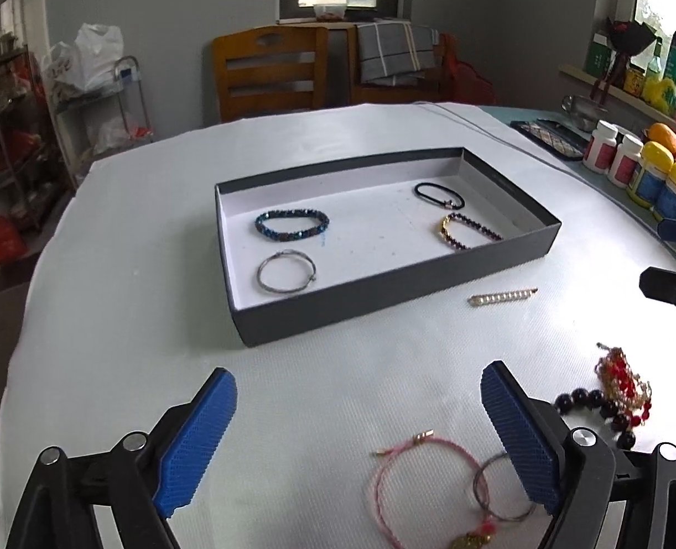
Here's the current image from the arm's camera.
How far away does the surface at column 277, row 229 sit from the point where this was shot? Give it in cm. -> It's about 31.6 cm away.
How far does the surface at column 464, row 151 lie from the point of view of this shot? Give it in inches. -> Somewhere near 14.8 in.
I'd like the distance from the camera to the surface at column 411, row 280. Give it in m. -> Its depth is about 0.235 m.
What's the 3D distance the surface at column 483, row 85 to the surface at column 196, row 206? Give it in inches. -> It comes to 45.1 in.
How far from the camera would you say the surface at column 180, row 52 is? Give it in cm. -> I'd estimate 93.5 cm.
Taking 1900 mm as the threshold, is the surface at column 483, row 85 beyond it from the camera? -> No.
